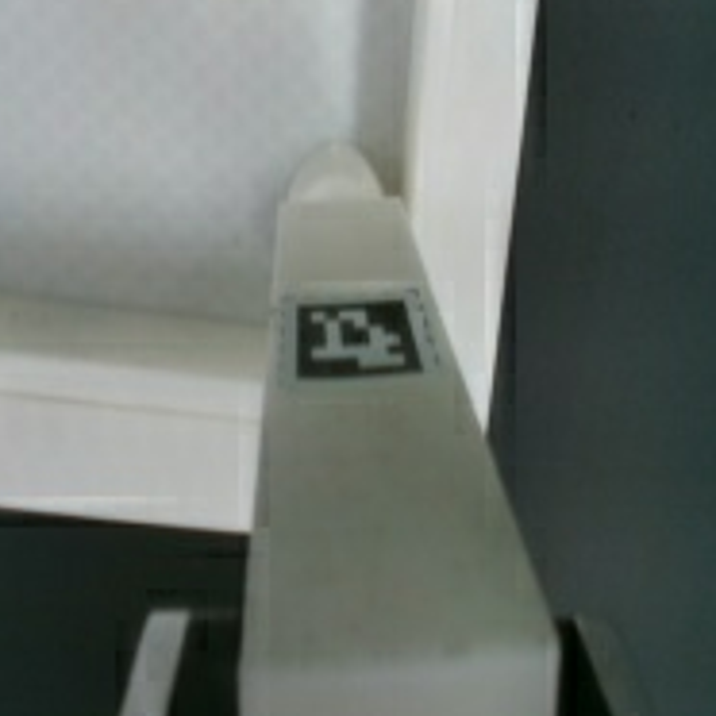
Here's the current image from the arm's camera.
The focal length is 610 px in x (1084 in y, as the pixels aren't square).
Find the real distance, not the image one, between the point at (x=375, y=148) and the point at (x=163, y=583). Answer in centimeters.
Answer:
approximately 11 cm
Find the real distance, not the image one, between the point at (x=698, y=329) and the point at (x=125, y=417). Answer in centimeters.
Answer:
approximately 19 cm
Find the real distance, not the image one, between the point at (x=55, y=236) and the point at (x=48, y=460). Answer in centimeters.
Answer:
approximately 4 cm
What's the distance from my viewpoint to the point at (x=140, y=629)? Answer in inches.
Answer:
approximately 9 in
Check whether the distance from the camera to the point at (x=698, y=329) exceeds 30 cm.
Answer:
no
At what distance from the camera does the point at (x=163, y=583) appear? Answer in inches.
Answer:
approximately 8 in
